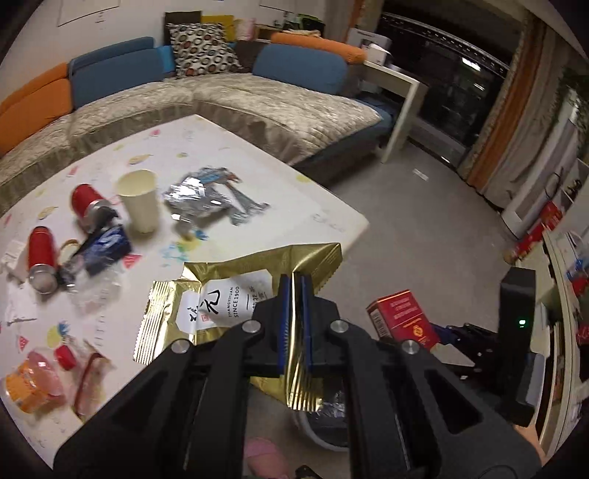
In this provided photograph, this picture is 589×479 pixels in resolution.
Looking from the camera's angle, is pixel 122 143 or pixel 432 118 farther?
pixel 432 118

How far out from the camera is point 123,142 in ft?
1.620

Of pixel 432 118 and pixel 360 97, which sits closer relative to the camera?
pixel 360 97

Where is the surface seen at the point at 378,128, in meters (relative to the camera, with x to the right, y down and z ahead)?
(0.501, -0.623, 1.227)

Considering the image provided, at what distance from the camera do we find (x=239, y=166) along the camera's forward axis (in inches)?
19.13

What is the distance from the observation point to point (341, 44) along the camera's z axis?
1.194 m

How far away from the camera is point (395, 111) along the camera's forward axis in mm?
1505

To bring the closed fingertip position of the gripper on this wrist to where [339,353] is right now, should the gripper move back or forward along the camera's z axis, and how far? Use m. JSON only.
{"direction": "back", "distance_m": 0.061}

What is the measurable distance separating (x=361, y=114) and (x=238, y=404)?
1286mm

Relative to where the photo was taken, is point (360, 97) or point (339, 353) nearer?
point (339, 353)

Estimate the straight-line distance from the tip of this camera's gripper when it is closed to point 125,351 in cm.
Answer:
24.8

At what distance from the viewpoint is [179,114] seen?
3.500ft

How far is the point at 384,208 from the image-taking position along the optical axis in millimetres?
1285

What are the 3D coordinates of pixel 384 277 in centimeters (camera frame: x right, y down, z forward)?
(38.4, 20.5, 92.8)

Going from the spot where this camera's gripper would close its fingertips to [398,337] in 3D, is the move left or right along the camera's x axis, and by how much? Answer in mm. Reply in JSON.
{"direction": "right", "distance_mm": 93}

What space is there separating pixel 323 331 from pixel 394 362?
0.029 meters

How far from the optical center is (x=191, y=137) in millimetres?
550

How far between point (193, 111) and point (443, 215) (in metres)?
1.801

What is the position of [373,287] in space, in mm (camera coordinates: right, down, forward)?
(320, 238, 878)

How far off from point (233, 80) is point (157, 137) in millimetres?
976

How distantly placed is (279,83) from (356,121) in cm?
65.0

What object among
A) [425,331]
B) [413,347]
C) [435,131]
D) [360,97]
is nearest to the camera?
[413,347]

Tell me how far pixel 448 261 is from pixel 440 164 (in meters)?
1.663

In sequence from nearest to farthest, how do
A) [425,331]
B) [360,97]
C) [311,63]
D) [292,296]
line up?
[292,296], [425,331], [311,63], [360,97]

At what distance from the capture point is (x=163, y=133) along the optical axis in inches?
21.79

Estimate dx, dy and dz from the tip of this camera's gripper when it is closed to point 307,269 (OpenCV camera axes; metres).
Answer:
(0.007, -0.012, 0.000)

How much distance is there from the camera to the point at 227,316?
13.5 cm
